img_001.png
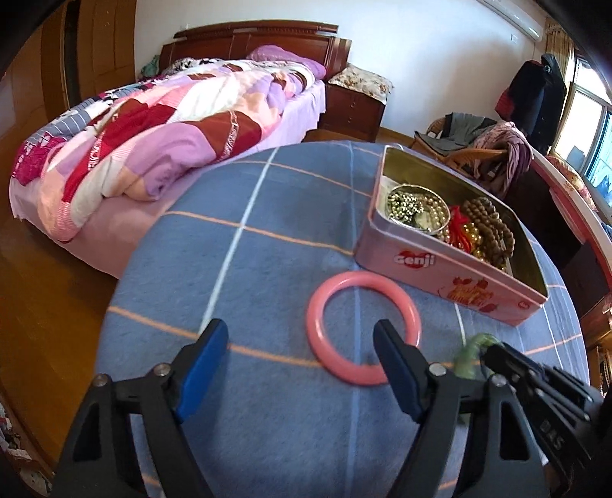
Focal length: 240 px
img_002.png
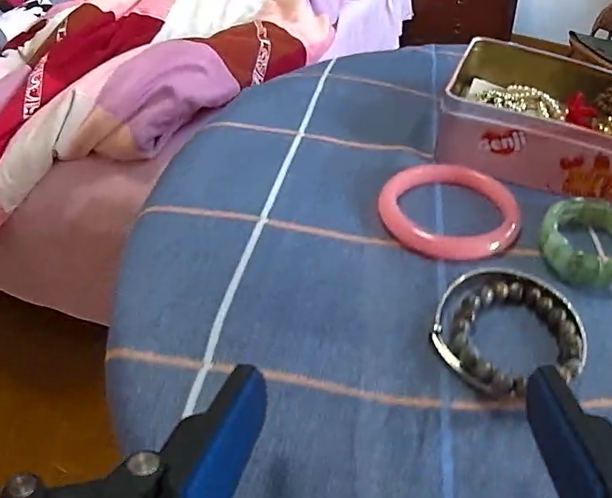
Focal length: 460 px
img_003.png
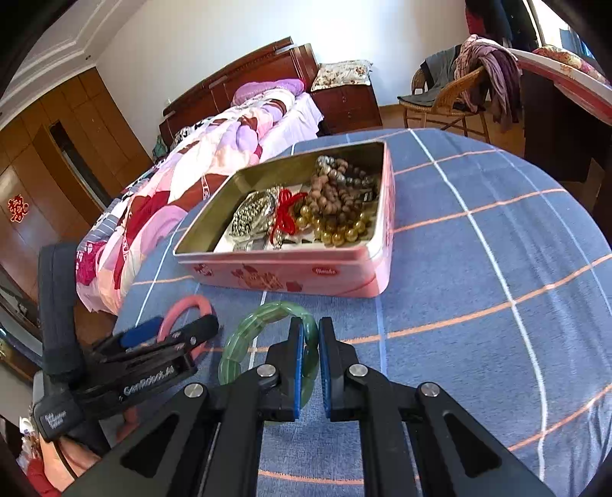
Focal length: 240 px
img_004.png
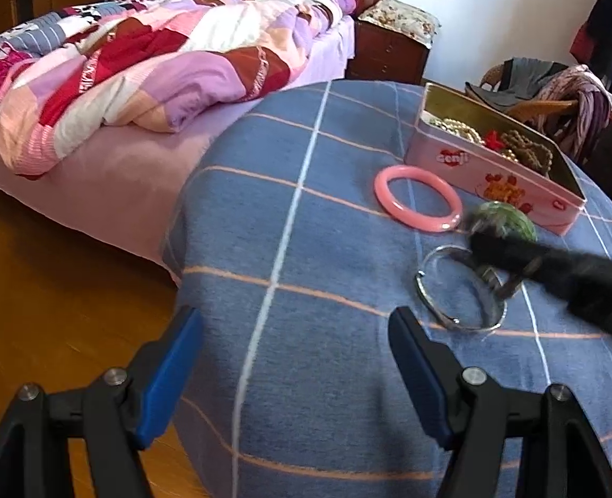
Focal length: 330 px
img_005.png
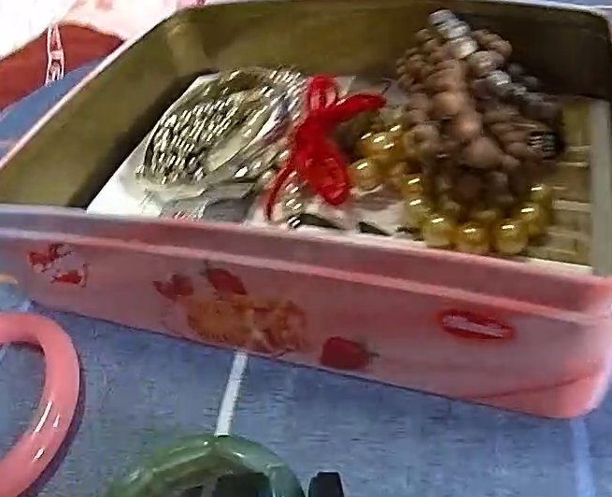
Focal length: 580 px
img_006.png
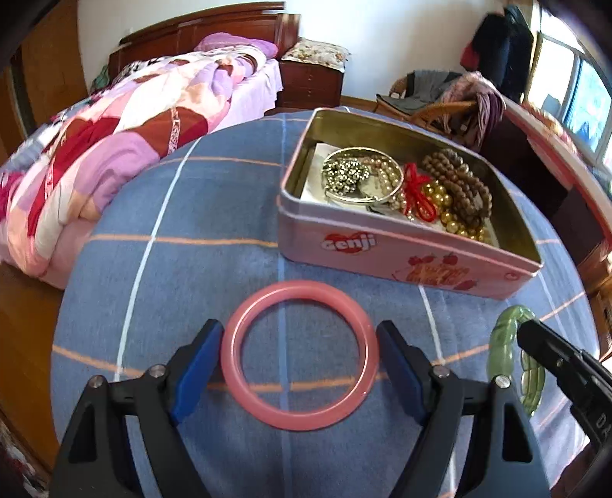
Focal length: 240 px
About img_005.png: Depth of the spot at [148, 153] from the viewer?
227 millimetres.
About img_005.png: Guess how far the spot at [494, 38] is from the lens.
194 millimetres.
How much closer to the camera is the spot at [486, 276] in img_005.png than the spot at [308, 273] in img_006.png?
33 millimetres.
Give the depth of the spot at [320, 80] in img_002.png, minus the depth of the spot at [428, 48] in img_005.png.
147 millimetres.
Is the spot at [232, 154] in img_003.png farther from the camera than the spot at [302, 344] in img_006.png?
Yep.
